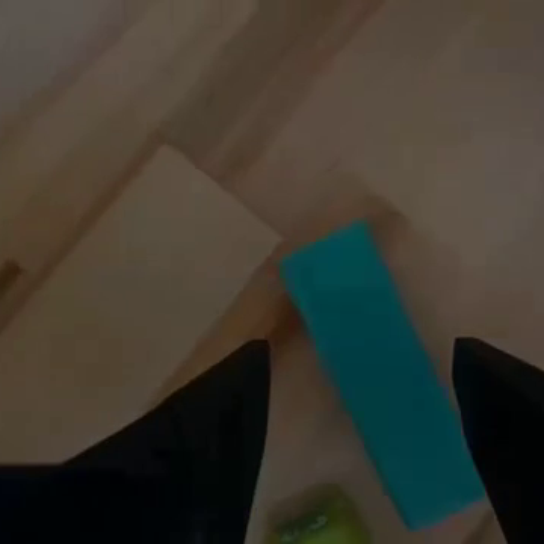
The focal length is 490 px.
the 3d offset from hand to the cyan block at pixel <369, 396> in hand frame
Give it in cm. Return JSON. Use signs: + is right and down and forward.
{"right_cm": 0.2, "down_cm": 1.4, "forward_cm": 0.8}

